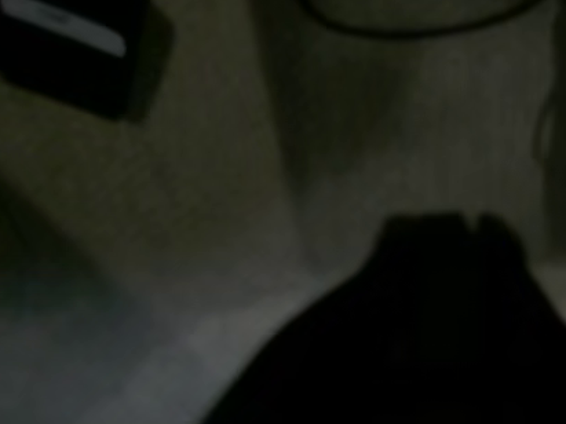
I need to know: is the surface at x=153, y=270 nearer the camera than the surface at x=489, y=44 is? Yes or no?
No.
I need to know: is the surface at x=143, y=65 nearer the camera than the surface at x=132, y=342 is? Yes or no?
Yes.
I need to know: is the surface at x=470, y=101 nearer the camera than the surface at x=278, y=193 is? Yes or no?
Yes.
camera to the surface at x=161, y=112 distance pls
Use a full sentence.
Relative to the camera, the surface at x=161, y=112 sits at a depth of 27.1 inches.
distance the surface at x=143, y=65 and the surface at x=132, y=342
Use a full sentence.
The estimated distance from the surface at x=132, y=342 to the surface at x=143, y=65 is 13.0 inches.
